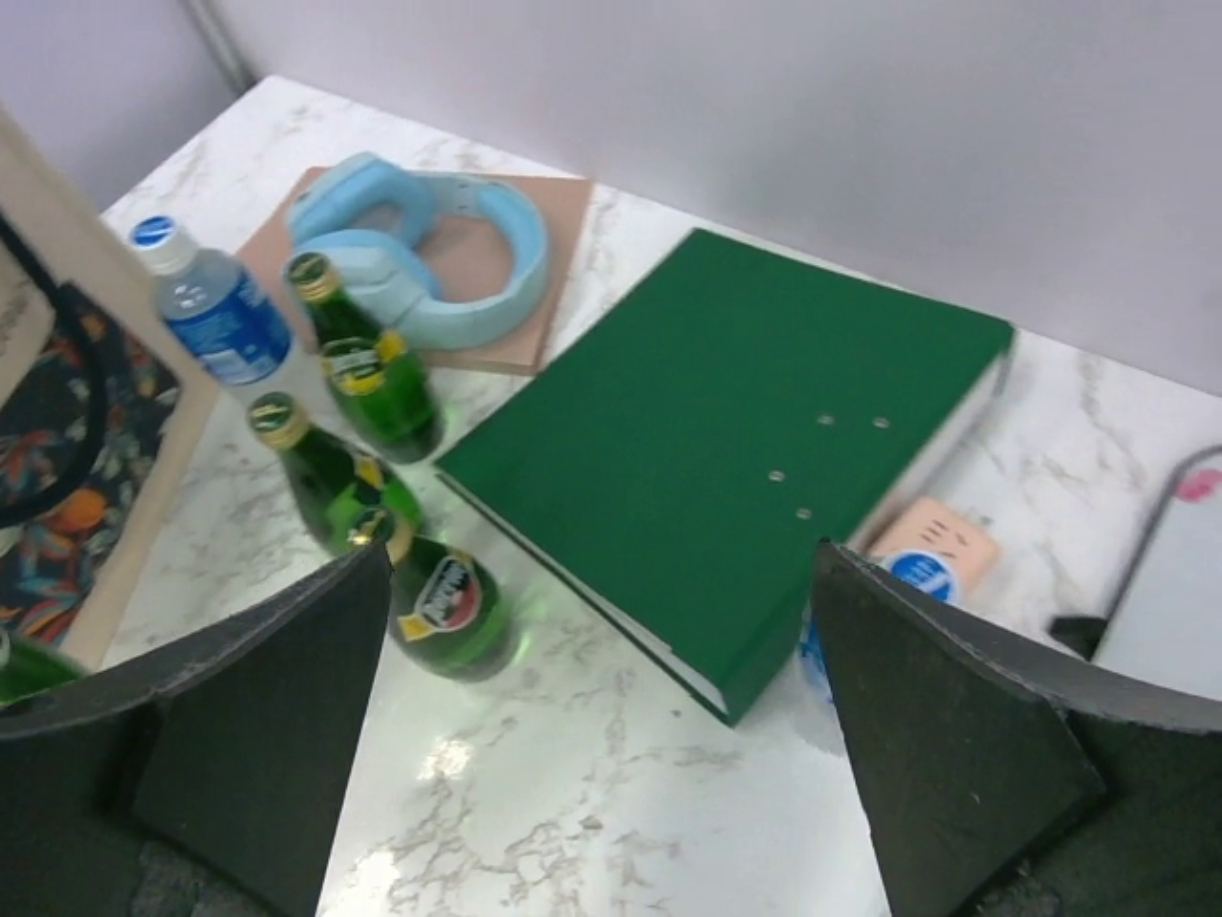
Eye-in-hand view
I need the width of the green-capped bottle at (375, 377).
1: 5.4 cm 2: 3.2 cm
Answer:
1: 5.4 cm
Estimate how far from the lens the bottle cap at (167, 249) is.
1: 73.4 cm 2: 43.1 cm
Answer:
2: 43.1 cm
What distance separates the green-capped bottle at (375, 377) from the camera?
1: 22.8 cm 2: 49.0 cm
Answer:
2: 49.0 cm
